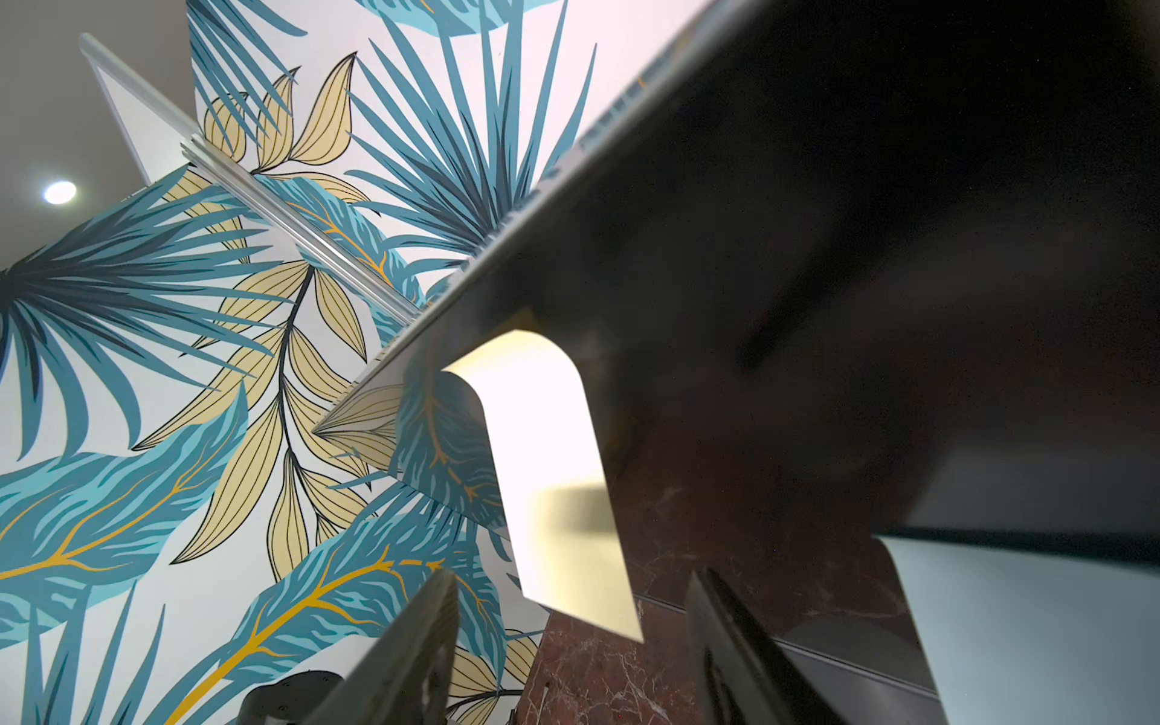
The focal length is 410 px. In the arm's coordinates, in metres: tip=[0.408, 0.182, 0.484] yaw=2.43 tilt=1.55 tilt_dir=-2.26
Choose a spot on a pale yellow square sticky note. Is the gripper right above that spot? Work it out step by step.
Pale yellow square sticky note: at (546, 439)
Where the gripper would land: (597, 605)
Error right in the image ≈ 0.009 m, ignoring height (the point only appears left of the landing spot because of the viewpoint)
Error up in the image ≈ 0.026 m
Image right, in the arm's axes = (cos(yaw), sin(yaw)) = (cos(2.43), sin(2.43)) = (-0.757, 0.653)
Image up, in the arm's axes = (-sin(yaw), cos(yaw)) = (-0.653, -0.757)
Move = error right * image right + error up * image up = 0.009 * (-0.757, 0.653) + 0.026 * (-0.653, -0.757) = (-0.024, -0.014) m
Target = tip + move = (0.408, 0.182) + (-0.024, -0.014) = (0.384, 0.168) m
Length of the move = sqrt((-0.024)^2 + (-0.014)^2) = 0.028 m
Lined up (within 0.02 m)? 0.028 >= 0.02, so no
